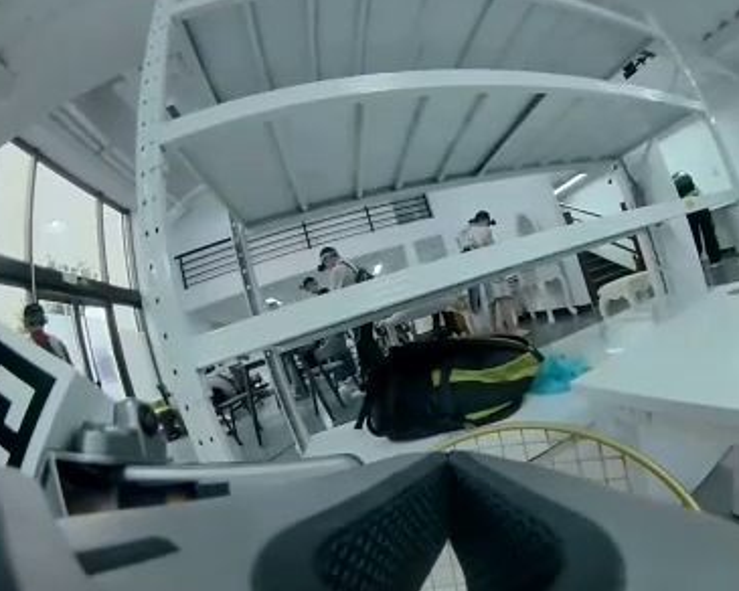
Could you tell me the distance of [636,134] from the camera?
3.193ft

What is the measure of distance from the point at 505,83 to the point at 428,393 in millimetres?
761

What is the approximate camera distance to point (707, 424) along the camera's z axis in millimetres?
193

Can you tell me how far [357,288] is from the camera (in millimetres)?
523

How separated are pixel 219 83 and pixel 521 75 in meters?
0.941

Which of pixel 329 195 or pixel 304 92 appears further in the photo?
pixel 329 195

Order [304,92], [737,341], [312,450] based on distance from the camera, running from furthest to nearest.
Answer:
[312,450] → [304,92] → [737,341]

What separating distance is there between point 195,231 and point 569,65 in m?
7.379

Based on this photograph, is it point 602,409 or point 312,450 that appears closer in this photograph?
point 602,409

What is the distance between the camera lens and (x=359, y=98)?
58.9cm

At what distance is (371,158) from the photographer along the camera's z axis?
3.069 ft

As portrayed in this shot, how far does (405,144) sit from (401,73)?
30.5 cm

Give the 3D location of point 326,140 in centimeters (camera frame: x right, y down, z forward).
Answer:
(-12.3, -39.9, 77.4)

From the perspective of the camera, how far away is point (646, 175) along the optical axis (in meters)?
1.142

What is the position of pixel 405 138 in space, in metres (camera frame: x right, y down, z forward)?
(0.091, -0.464, 0.855)

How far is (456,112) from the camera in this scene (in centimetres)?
76.0

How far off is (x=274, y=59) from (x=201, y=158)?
511 mm

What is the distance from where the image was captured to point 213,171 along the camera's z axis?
742 millimetres

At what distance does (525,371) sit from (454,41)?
1176 millimetres

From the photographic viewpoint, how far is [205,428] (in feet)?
1.581

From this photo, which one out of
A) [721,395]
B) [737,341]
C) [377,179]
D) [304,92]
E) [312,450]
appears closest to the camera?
[721,395]

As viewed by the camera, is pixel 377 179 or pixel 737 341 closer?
pixel 737 341

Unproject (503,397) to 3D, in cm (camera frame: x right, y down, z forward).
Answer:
(29.2, 23.3, 61.7)
